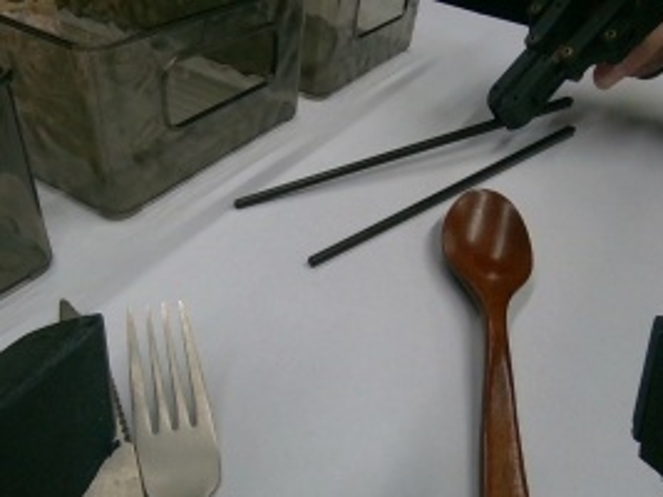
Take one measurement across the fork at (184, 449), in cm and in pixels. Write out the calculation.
True size: about 2.3 cm
Edge pixels: (141, 457), (216, 444)
Size in the image = sqrt((216 - 141)^2 + (457 - 444)^2) = 76 px
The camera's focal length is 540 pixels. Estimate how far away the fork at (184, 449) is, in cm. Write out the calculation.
Depth = focal length * true size / size in the image = 540 * 2.3 / 76 = 16.3 cm
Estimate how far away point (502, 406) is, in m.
0.183
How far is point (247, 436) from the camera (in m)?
0.175
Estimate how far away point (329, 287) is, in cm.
23.0
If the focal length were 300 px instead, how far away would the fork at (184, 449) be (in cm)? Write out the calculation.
Depth = focal length * true size / size in the image = 300 * 2.3 / 76 = 9.1 cm
